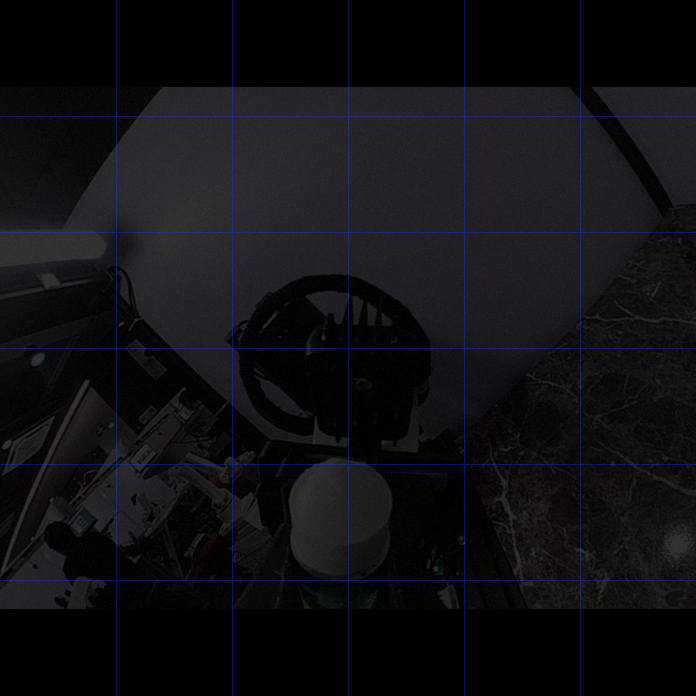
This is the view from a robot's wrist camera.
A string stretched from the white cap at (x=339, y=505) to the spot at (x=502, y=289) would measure 67.7 centimeters.
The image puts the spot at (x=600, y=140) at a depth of 56.8 centimeters.
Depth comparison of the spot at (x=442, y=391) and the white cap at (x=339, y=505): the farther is the spot at (x=442, y=391).
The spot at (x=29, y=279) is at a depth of 43.8 centimeters.
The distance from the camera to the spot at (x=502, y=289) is 65.2 centimeters.
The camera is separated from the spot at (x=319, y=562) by 6.8 centimeters.
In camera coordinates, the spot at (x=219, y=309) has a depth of 68.6 centimeters.
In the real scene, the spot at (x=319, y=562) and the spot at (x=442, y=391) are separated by 66.9 centimeters, point to point.
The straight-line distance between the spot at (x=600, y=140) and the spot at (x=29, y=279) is 109.7 centimeters.
